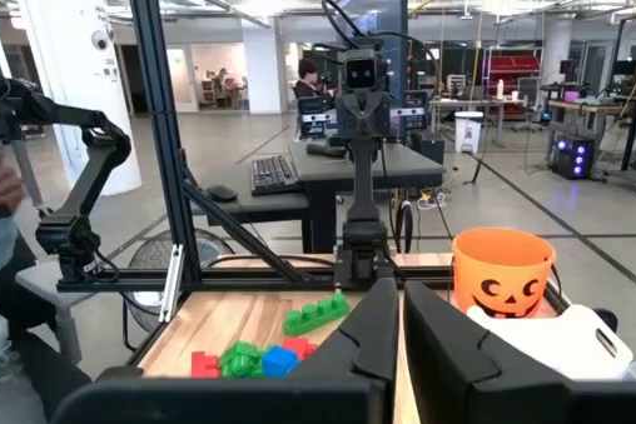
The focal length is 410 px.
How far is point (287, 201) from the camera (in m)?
1.178
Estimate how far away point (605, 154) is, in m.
5.221
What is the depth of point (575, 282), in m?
2.647
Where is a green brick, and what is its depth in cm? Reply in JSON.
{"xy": [316, 314], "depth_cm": 72.2}
